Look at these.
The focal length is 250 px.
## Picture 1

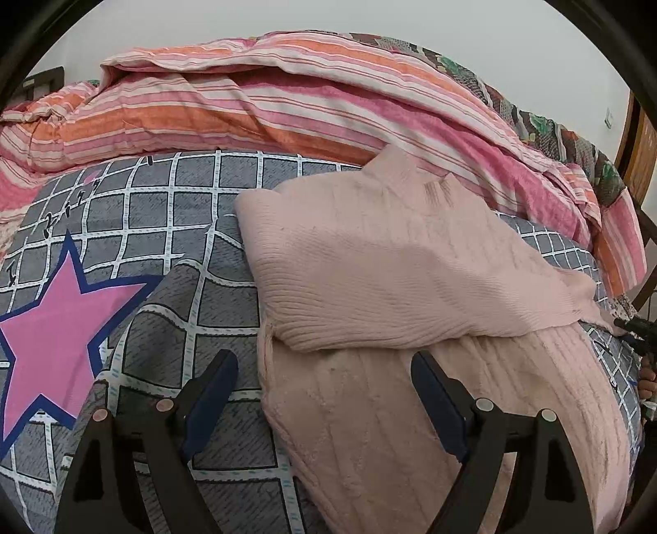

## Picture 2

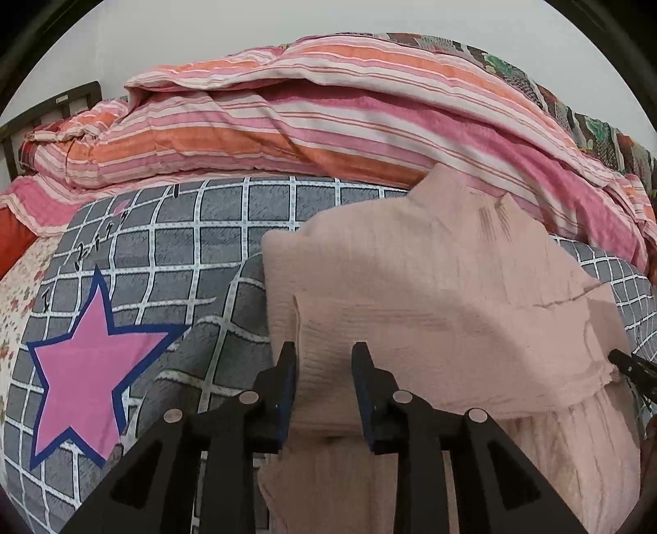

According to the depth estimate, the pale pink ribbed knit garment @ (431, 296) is 0.16 m from the camera.
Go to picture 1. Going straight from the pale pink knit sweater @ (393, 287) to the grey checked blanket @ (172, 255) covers 0.16 m.
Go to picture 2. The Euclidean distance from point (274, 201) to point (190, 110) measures 0.19 m.
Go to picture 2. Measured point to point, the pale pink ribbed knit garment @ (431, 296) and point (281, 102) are 0.24 m apart.
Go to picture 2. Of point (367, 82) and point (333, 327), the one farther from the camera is point (367, 82).
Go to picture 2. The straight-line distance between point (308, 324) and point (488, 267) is 0.17 m.
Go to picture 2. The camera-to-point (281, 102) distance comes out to 0.22 m.
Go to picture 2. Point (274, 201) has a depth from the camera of 0.21 m.
